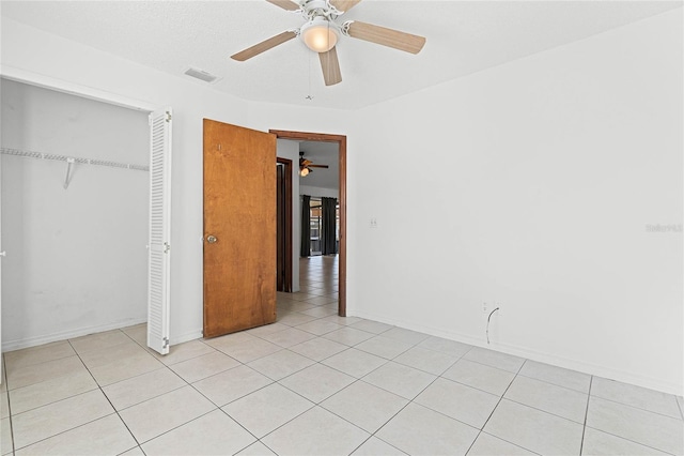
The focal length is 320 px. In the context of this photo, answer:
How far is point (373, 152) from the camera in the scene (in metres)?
3.79

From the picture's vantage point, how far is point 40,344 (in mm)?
2961

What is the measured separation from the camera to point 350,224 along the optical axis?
13.1 ft

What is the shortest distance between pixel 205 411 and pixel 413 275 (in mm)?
2290

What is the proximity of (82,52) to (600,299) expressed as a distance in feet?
14.4

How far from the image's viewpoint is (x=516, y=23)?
7.38ft

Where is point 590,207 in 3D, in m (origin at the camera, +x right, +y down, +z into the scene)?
(1.89, -0.16, 2.44)

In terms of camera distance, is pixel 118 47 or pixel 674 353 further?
pixel 118 47

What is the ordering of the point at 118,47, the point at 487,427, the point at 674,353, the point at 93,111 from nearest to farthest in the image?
the point at 487,427 → the point at 674,353 → the point at 118,47 → the point at 93,111

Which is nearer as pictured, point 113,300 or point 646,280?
point 646,280

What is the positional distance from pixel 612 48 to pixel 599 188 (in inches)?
40.4

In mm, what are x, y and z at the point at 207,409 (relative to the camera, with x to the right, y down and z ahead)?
(-804, 1086, 1926)

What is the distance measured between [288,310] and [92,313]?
2.09 meters

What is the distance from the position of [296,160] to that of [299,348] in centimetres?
333

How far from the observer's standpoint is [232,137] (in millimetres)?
3270

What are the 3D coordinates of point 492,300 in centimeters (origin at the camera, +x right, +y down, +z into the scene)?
(136, 65, 291)

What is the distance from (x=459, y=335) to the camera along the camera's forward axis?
3.11 metres

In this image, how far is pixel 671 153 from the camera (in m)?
2.17

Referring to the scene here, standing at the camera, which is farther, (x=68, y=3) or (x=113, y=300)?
(x=113, y=300)

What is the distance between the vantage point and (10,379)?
89.1 inches

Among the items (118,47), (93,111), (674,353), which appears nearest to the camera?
(674,353)

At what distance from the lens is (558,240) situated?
8.46ft

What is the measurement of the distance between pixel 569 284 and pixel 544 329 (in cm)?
42
